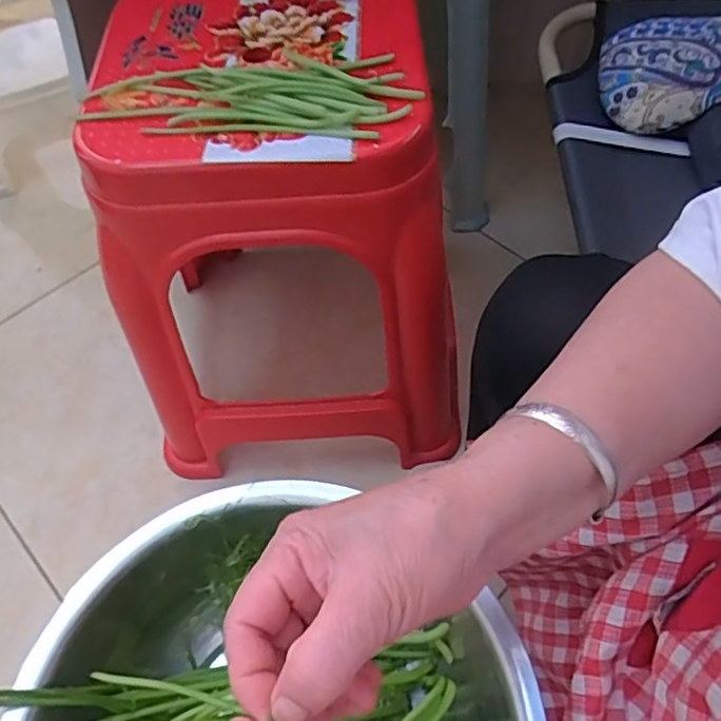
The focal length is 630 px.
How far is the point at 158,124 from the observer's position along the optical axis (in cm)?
49.4

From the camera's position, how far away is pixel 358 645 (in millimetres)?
216

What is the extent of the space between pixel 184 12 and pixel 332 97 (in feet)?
0.682

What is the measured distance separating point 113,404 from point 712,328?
77.5 cm

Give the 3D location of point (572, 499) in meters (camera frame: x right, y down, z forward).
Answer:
(0.091, 0.060, 0.272)

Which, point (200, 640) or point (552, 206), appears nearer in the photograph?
point (200, 640)

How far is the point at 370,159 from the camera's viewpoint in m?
0.481

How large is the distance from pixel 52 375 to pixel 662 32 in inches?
34.77

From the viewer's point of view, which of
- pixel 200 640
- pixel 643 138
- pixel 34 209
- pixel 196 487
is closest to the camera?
pixel 200 640

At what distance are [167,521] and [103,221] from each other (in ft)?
0.811

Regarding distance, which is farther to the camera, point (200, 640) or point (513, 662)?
point (200, 640)

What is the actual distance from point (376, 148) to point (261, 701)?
1.255 ft

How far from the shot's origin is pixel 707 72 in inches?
24.67

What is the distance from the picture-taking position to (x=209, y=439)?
2.459 ft

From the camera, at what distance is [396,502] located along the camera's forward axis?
244mm

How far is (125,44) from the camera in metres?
0.565

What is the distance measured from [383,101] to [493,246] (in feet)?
1.875

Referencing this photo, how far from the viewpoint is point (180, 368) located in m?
0.655

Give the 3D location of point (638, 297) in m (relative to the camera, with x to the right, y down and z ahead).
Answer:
(0.140, -0.032, 0.317)

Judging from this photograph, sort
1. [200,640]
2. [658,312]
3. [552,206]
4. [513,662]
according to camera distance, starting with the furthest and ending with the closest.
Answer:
[552,206], [200,640], [513,662], [658,312]

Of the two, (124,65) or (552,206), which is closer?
(124,65)

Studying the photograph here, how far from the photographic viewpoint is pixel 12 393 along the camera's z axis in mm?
912

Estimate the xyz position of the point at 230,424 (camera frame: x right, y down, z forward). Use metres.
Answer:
(-0.148, 0.072, 0.717)
